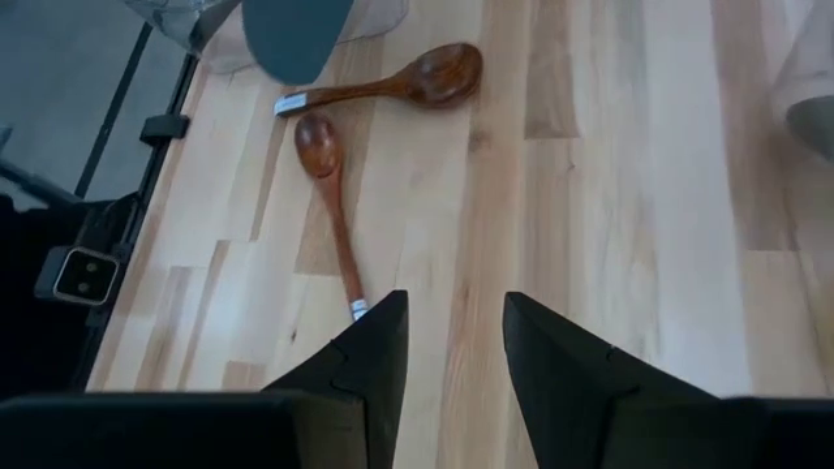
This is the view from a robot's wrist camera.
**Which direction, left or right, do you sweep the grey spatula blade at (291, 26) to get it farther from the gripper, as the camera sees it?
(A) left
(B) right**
A

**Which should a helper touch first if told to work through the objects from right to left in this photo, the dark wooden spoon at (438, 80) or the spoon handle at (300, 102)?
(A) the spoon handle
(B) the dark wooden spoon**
B

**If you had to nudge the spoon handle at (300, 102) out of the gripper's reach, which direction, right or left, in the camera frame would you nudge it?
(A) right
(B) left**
B

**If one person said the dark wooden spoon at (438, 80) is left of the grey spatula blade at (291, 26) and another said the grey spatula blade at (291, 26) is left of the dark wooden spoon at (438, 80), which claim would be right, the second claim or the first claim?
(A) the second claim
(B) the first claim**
A

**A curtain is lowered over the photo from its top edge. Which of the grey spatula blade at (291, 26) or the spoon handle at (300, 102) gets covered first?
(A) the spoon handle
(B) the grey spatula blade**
B

